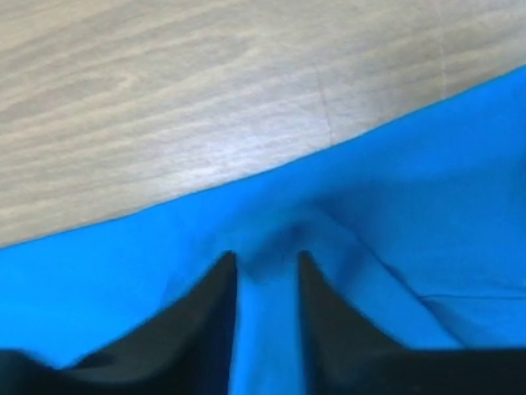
Question: Determine the left-right offset of the blue cloth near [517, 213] from the fingertips. In millimeters, please.
Answer: right: 88

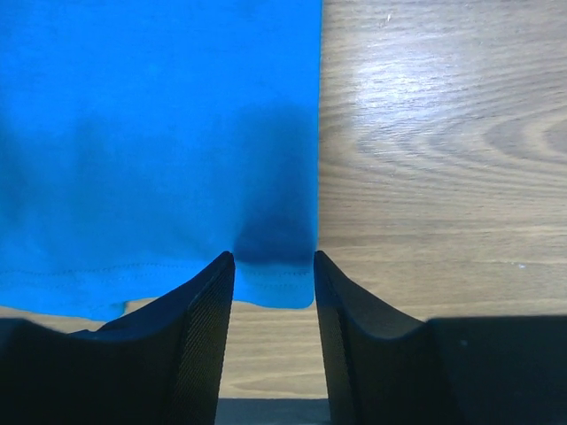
Question: Determine the left-right offset of the blue cloth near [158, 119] from the fingertips. In millimeters, please.
Answer: left: 40

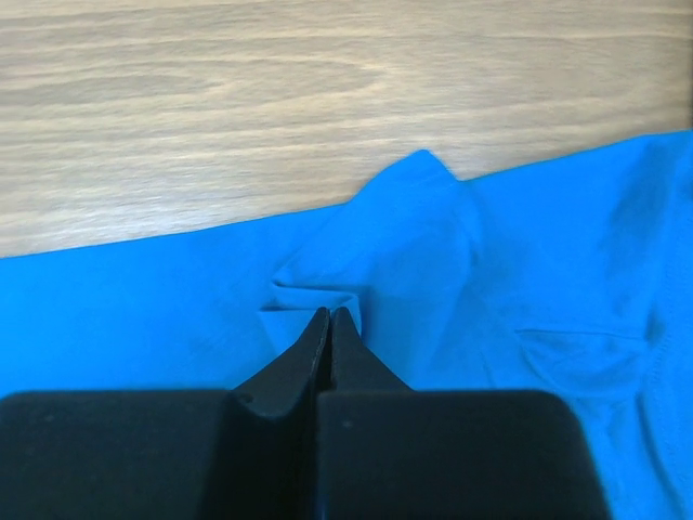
Question: Determine the left-right offset of the blue cloth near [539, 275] from the fingertips. In millimeters, please.
Answer: right: 87

